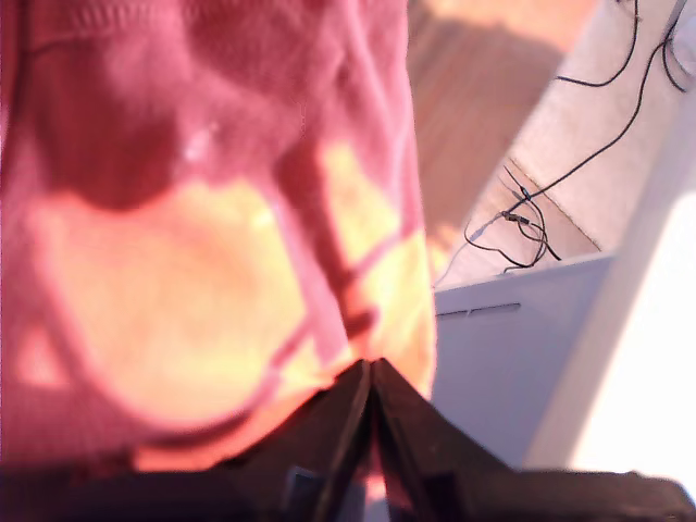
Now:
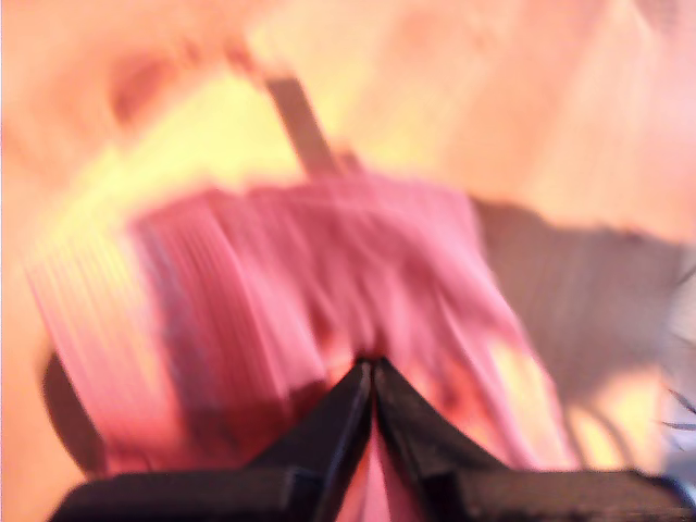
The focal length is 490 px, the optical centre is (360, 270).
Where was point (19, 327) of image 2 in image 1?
out of view
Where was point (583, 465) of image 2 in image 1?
[424, 148]
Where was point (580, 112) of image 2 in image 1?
out of view
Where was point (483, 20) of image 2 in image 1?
out of view
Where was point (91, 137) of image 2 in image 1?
out of view
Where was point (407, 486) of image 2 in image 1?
on the gripper
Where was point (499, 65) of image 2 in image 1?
out of view
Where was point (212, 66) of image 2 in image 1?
out of view
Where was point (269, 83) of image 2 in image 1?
out of view
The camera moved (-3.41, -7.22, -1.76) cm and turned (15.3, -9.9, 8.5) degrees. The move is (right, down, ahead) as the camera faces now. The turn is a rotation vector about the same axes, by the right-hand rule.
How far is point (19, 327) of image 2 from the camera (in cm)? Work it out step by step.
In image 1: out of view, so can't triangulate
Estimated depth: about 14.1 cm
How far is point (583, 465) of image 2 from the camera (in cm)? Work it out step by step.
In image 1: (424, 148)
Lens distortion: small
Without the rotation = (424, 148) rotated by (-15.3, 9.9, -8.5) degrees = (500, 265)
Parallax in y = 265 - 465 = -200 px
Pixels from centre = 265 - 270 = -5 px
Depth = (focal length * move down - pixels from centre * move ahead) / parallax = (490 * (-7.22) - (-5) * (-1.76)) / (-200) = (-3537.8 - 8.8) / (-200) = -3546.6 / (-200) = 17.7 cm
